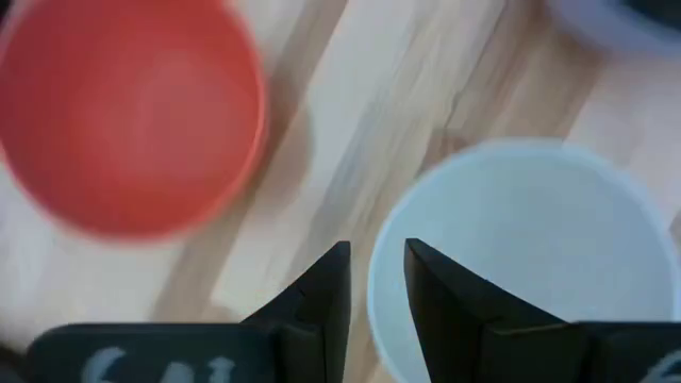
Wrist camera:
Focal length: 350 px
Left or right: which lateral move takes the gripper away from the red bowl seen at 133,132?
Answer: right
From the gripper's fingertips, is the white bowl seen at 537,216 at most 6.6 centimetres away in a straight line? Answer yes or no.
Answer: no
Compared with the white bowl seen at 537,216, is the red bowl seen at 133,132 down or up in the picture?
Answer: up
